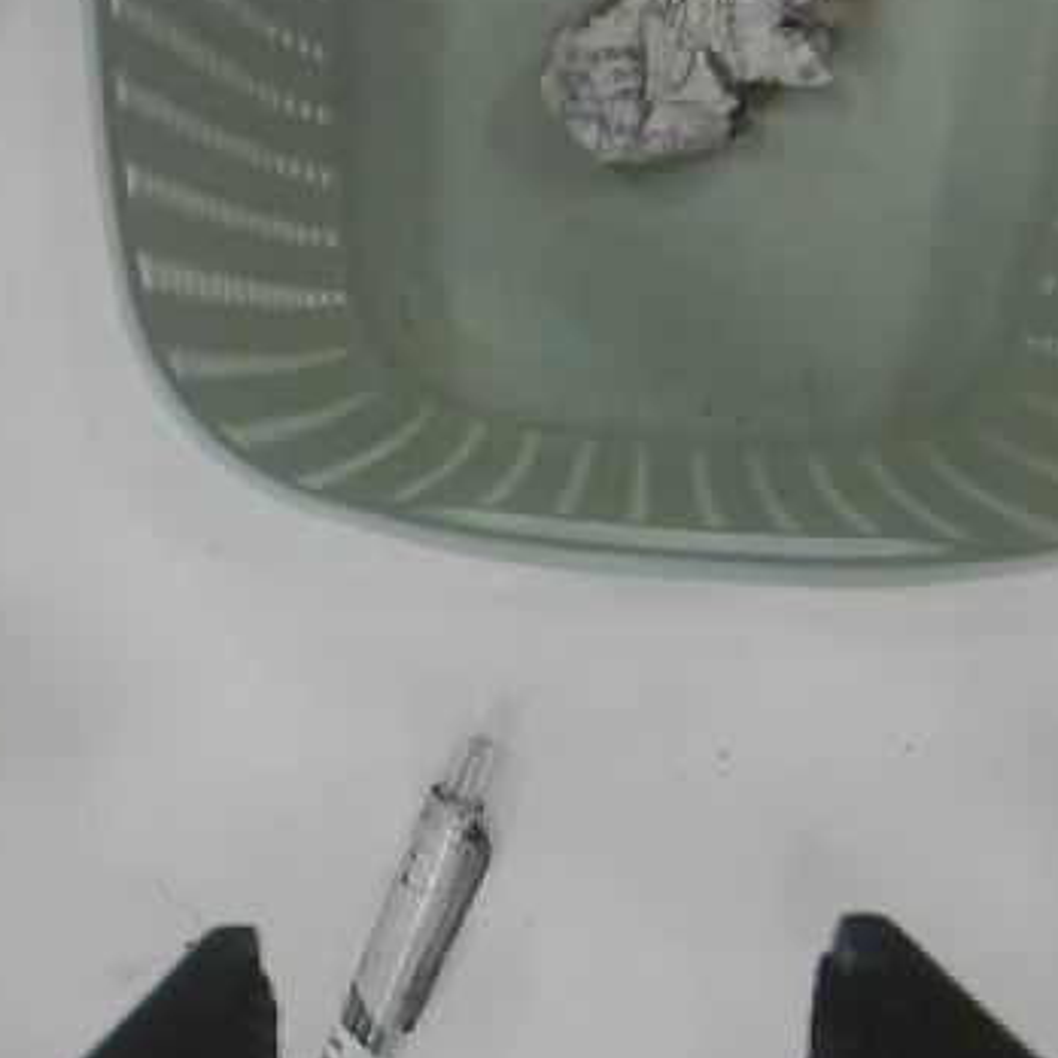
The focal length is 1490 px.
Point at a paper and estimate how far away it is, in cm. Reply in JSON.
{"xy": [652, 77], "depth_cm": 24.6}
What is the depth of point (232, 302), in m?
0.22
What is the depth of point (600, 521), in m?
0.20
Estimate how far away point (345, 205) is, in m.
0.26
